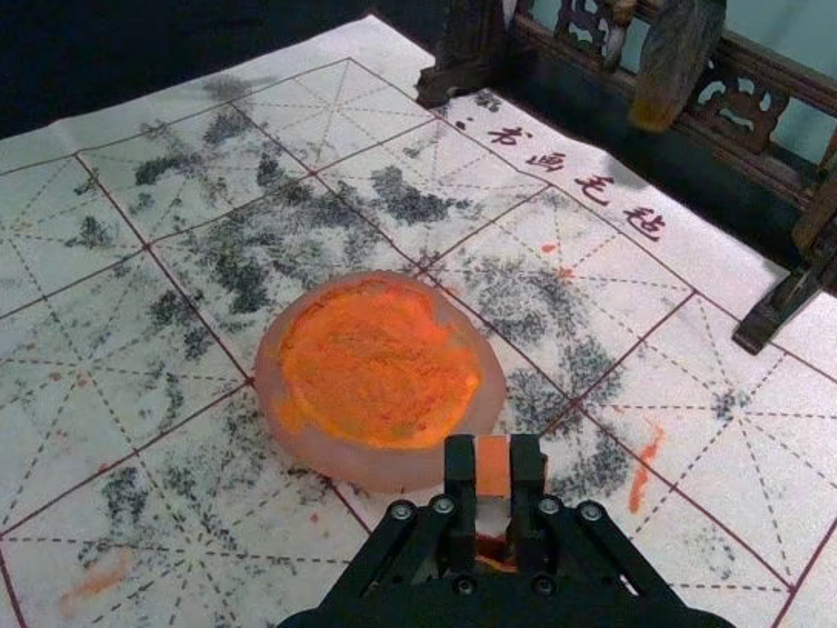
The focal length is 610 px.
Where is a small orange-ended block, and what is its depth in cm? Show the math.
Pixel: (491, 447)
Endpoints: (491, 435), (494, 495)
Apparent size = sqrt((494 - 491)^2 + (495 - 435)^2) = 60 px
Actual size ≈ 1.4 cm
Distance = focal length * actual size / apparent size = 610 * 1.4 / 60 = 14.2 cm
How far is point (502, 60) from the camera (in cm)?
42.3
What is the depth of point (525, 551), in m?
0.134
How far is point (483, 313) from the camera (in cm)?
28.9
